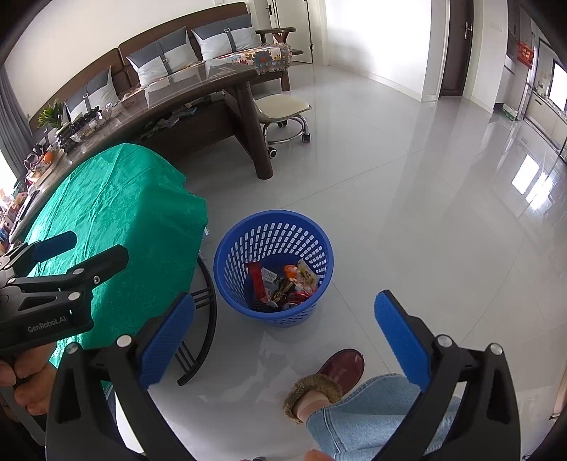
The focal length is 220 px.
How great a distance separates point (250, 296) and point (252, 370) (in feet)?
0.730

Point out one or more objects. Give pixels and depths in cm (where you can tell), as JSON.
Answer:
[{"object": "floor", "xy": [407, 198], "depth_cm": 82.1}, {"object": "long coffee table", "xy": [184, 92], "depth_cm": 52.6}, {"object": "sofa", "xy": [137, 48]}, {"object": "wastebasket", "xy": [275, 272]}, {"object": "cloth-covered bench", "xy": [117, 212], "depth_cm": 28.1}, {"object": "wheeled stool", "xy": [283, 113], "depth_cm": 88.0}]

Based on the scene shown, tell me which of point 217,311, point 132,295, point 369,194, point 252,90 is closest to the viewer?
point 132,295

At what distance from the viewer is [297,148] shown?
3.481ft

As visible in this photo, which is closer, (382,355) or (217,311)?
(382,355)

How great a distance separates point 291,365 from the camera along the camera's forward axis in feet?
1.758

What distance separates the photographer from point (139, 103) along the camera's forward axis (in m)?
0.619

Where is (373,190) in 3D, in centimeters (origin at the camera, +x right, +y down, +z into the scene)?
(38.4, -19.0, 85.9)

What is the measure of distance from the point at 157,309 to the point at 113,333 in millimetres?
94

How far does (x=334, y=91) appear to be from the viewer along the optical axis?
153.8 cm

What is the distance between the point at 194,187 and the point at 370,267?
842mm

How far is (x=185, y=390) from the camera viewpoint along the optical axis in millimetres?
500

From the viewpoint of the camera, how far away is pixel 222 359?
55.8cm

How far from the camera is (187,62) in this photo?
4.377ft

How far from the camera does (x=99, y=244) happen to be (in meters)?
0.248

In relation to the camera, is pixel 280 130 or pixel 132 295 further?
pixel 280 130

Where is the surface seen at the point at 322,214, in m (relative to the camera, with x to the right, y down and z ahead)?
(0.149, -0.081, 0.812)

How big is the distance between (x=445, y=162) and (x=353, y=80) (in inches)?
55.96
